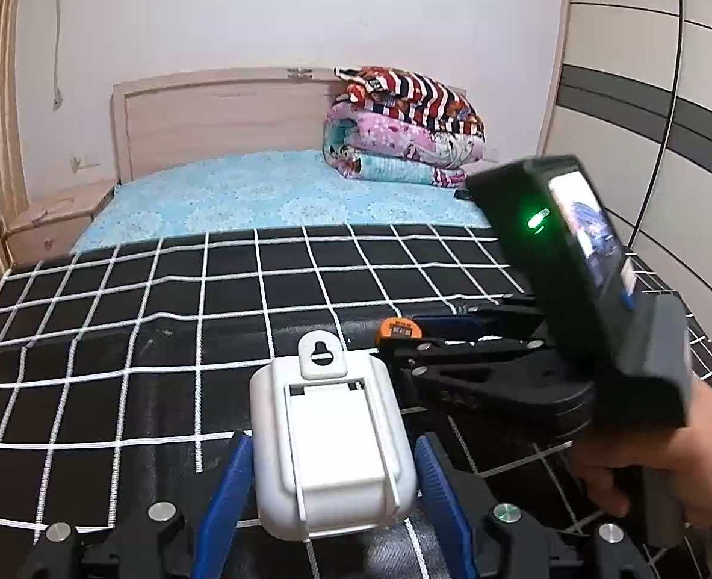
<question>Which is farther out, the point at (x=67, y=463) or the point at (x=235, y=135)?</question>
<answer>The more distant is the point at (x=235, y=135).</answer>
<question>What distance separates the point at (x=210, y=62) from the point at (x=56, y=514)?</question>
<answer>About 183.3 cm.</answer>
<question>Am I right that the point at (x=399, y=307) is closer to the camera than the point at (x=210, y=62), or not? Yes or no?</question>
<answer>Yes</answer>
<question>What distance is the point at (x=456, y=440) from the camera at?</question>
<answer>Around 19.1 cm.</answer>
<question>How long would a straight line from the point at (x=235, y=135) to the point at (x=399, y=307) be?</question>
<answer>roughly 166.6 cm</answer>
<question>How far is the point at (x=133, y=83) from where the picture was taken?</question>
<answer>Depth: 131.2 cm.</answer>
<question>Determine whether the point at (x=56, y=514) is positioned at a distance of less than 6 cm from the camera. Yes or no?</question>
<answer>No</answer>
